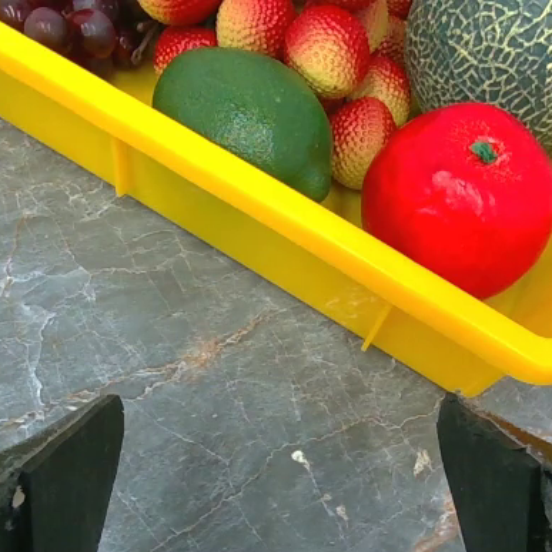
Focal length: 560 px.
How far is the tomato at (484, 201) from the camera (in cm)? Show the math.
Real size: about 7.2 cm
Endpoints: (388, 142), (548, 240)
Size in pixels = sqrt((548 - 388)^2 + (240 - 142)^2) = 188 px
Depth = focal length * real size / size in pixels = 560 * 7.2 / 188 = 21.4 cm
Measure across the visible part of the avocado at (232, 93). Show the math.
Real size: about 7.6 cm
Endpoints: (171, 58), (330, 150)
Size in pixels = sqrt((330 - 171)^2 + (150 - 58)^2) = 184 px
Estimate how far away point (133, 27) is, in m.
0.272
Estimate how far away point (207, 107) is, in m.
0.209
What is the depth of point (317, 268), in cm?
21.0
